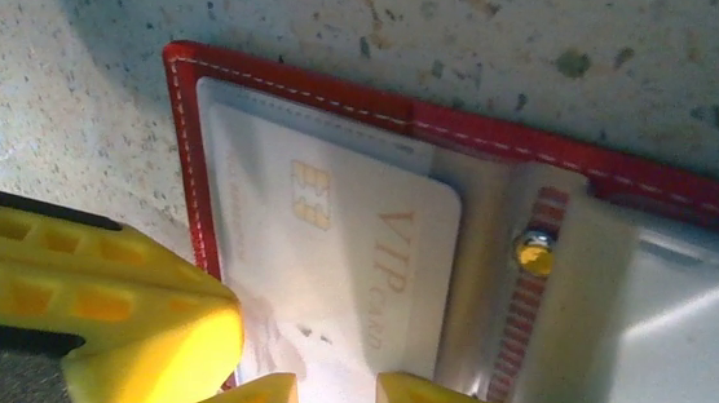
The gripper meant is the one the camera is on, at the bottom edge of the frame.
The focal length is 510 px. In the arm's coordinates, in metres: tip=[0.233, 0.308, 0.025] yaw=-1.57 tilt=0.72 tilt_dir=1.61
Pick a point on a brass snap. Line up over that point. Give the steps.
Brass snap: pixel (536, 253)
Going straight down, the gripper lands at: (363, 374)
Error right in the image ≈ 0.026 m
Error up in the image ≈ 0.037 m
Image right, in the arm's axes = (cos(yaw), sin(yaw)) = (cos(-1.57), sin(-1.57)) = (0.001, -1.000)
Image up, in the arm's axes = (-sin(yaw), cos(yaw)) = (1.000, 0.001)
Move = error right × image right + error up × image up = 0.026 × (0.001, -1.000) + 0.037 × (1.000, 0.001) = (0.037, -0.026) m
Goal = tip + move = (0.233, 0.308) + (0.037, -0.026) = (0.270, 0.282) m
Length of the move = √(0.037² + (-0.026)²) = 0.045 m
Already lined up (within 0.02 m)? 0.045 ≥ 0.02, so no
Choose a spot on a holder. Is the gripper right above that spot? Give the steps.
Holder: pixel (301, 89)
Going straight down, the gripper lands at: (363, 374)
Error right in the image ≈ -0.016 m
Error up in the image ≈ 0.052 m
Image right, in the arm's axes = (cos(yaw), sin(yaw)) = (cos(-1.57), sin(-1.57)) = (0.001, -1.000)
Image up, in the arm's axes = (-sin(yaw), cos(yaw)) = (1.000, 0.001)
Move = error right × image right + error up × image up = -0.016 × (0.001, -1.000) + 0.052 × (1.000, 0.001) = (0.052, 0.016) m
Goal = tip + move = (0.233, 0.308) + (0.052, 0.016) = (0.285, 0.324) m
Length of the move = √(0.052² + 0.016²) = 0.054 m
Lined up (within 0.02 m)? 0.054 ≥ 0.02, so no
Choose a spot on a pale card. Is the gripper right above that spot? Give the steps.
Pale card: pixel (353, 244)
Going straight down, the gripper lands at: (363, 374)
Error right in the image ≈ -0.002 m
Error up in the image ≈ 0.029 m
Image right, in the arm's axes = (cos(yaw), sin(yaw)) = (cos(-1.57), sin(-1.57)) = (0.001, -1.000)
Image up, in the arm's axes = (-sin(yaw), cos(yaw)) = (1.000, 0.001)
Move = error right × image right + error up × image up = -0.002 × (0.001, -1.000) + 0.029 × (1.000, 0.001) = (0.029, 0.002) m
Goal = tip + move = (0.233, 0.308) + (0.029, 0.002) = (0.262, 0.310) m
Length of the move = √(0.029² + 0.002²) = 0.029 m
Lined up (within 0.02 m)? 0.029 ≥ 0.02, so no
